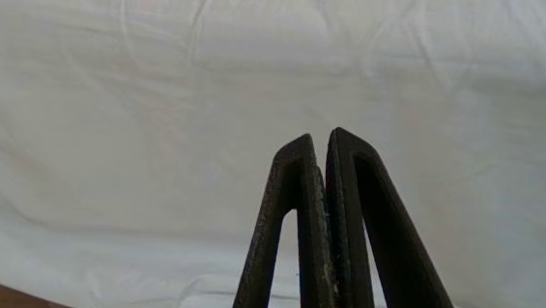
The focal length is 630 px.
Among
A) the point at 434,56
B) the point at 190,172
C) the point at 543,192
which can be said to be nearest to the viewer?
the point at 434,56

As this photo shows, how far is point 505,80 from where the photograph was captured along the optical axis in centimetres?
37.5

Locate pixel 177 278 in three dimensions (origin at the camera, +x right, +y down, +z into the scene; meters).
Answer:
(-0.079, 0.102, 0.513)

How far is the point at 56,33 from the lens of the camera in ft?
1.348

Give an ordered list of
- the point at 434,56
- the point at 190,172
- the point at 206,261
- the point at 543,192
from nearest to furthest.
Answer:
the point at 434,56
the point at 543,192
the point at 190,172
the point at 206,261

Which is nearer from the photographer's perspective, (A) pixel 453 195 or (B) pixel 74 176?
(A) pixel 453 195

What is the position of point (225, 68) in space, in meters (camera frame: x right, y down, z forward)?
(-0.030, -0.053, 0.400)

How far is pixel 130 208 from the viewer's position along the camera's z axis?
0.495 m

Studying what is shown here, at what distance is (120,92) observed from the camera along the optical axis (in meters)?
0.426

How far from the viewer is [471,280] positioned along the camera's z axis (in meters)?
0.460

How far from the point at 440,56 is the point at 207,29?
141 millimetres

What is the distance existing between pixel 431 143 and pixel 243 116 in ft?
0.406

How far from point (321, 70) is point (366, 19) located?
0.040 metres

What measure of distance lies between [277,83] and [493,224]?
177mm

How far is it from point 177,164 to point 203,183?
2.5cm

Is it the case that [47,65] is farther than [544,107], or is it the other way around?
[47,65]

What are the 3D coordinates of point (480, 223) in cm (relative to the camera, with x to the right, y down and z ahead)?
(14.2, 4.8, 43.3)

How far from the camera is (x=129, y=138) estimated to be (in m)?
0.449

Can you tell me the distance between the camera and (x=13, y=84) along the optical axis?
437 mm

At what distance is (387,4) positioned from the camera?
381 millimetres

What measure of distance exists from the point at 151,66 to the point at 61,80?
0.225ft

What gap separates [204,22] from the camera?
1.286 feet

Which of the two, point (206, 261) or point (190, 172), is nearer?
point (190, 172)
